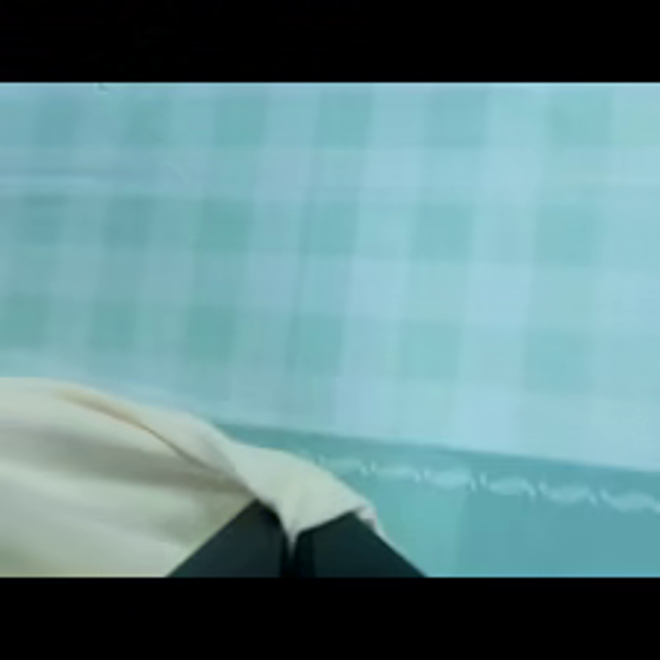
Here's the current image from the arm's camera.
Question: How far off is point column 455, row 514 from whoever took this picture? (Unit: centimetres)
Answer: About 44.0 centimetres.

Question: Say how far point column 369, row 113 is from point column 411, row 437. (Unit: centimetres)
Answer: About 23.5 centimetres.

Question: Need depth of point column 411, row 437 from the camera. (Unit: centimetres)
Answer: About 45.5 centimetres.

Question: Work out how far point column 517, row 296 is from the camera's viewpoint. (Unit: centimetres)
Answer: About 45.1 centimetres.

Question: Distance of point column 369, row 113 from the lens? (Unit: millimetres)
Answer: About 490 millimetres.

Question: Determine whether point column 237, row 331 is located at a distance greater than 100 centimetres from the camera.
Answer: No.

